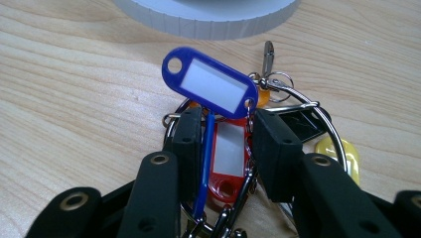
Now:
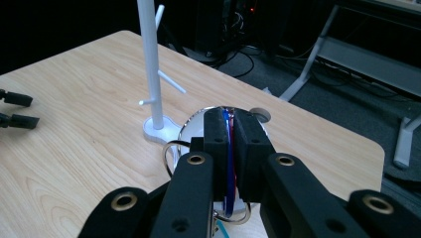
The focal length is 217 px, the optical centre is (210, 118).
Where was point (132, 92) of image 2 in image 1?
out of view
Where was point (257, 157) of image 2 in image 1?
on the gripper
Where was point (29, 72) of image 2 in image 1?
out of view
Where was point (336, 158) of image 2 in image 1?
out of view
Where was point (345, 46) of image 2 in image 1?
out of view
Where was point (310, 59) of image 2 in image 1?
out of view
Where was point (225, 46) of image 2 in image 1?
out of view
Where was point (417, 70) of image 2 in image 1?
out of view
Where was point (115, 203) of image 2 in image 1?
on the gripper
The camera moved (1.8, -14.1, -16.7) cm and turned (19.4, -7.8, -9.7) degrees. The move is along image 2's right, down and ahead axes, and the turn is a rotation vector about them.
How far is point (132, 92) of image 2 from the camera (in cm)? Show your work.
Match in image 1: out of view, so can't triangulate
Depth by eye ≈ 50.1 cm
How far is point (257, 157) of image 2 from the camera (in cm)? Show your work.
Match in image 1: it moves with the camera, so can't triangulate
Depth by eye ≈ 7.8 cm
